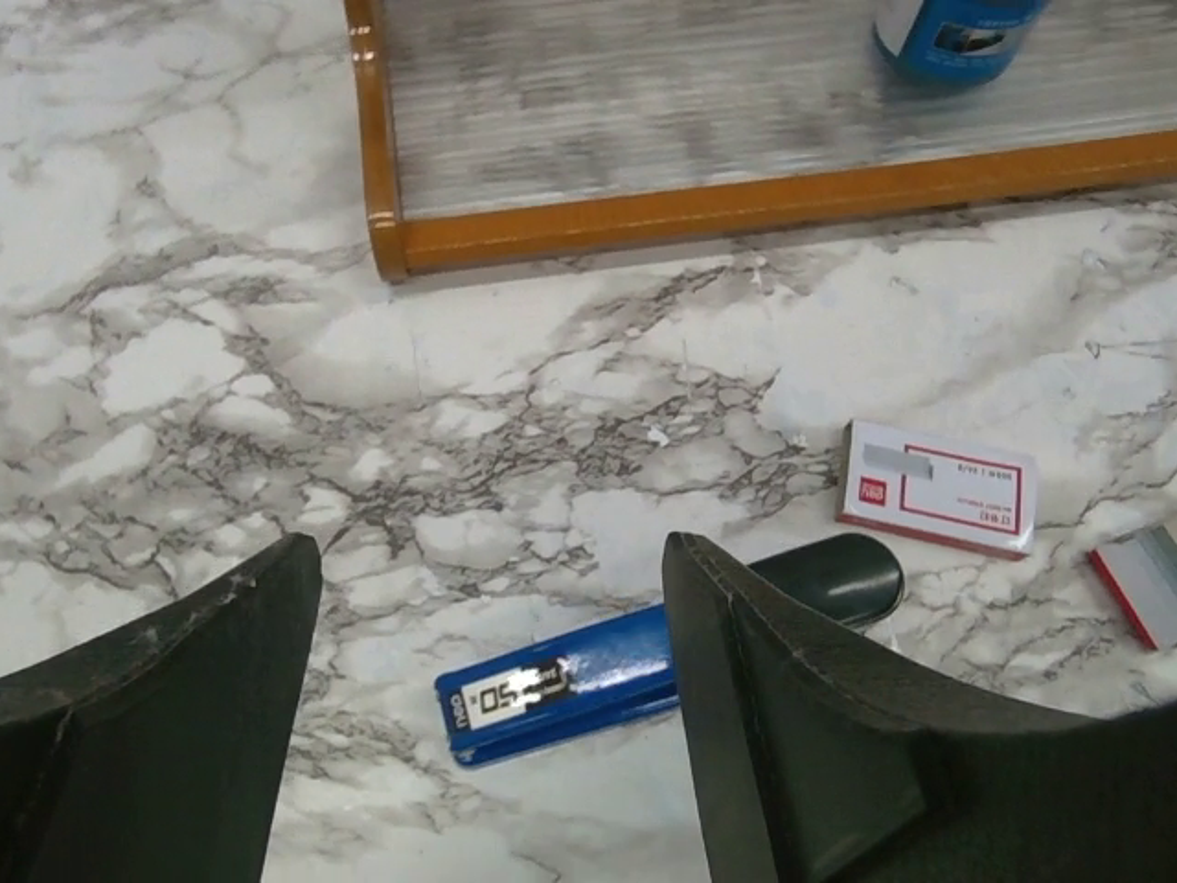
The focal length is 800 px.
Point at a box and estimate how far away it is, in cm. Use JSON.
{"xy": [935, 488], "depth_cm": 29.2}
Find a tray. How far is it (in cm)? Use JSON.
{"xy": [582, 124], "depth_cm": 36.7}
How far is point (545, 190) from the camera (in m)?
0.35
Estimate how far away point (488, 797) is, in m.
0.27
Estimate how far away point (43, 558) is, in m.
0.30
